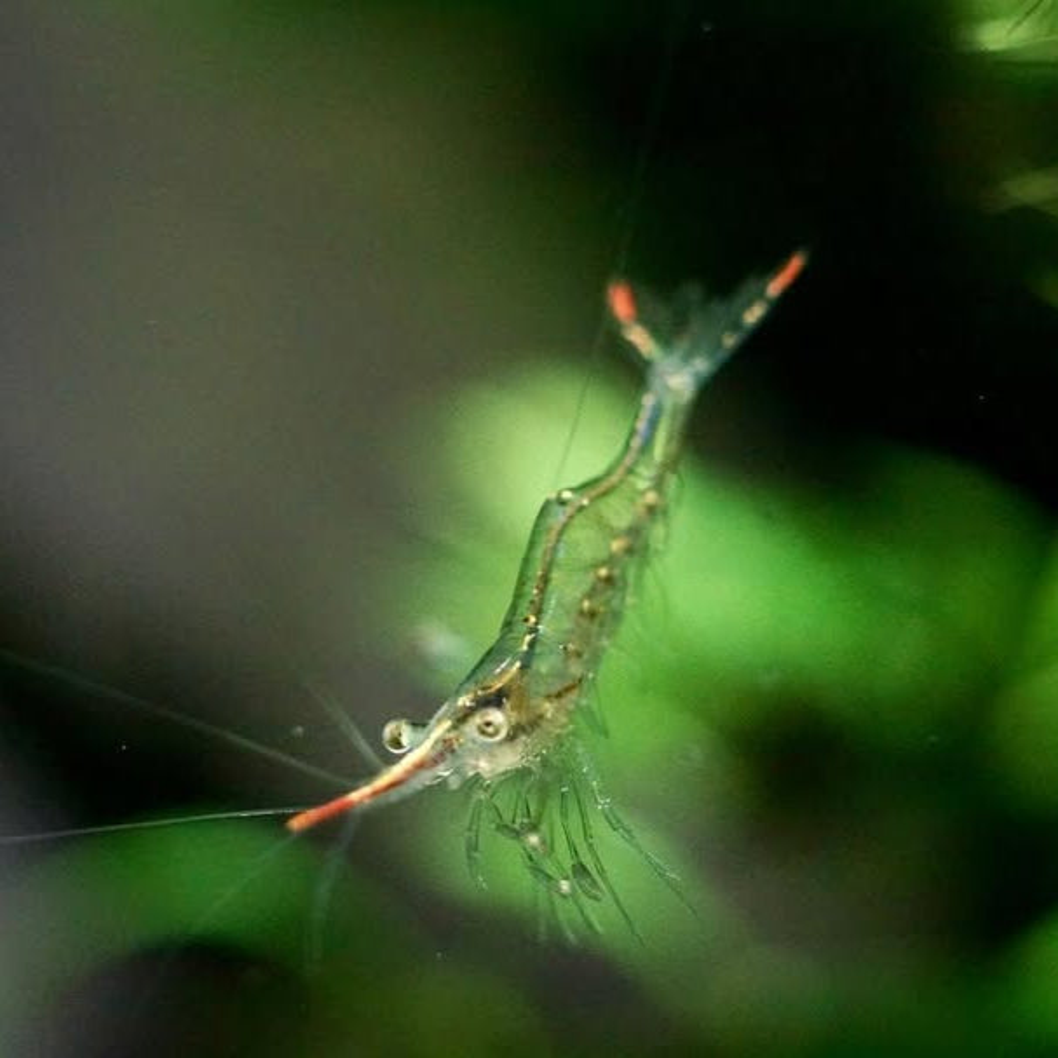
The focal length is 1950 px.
### how wide the shrimp located at (569, 617) is (cm)? Reply in plain English.
Looks like 0.4 centimeters.

### Let me know the depth of the shrimp located at (569, 617). I need it in cm. Reply in plain English.
7.8 centimeters, roughly.

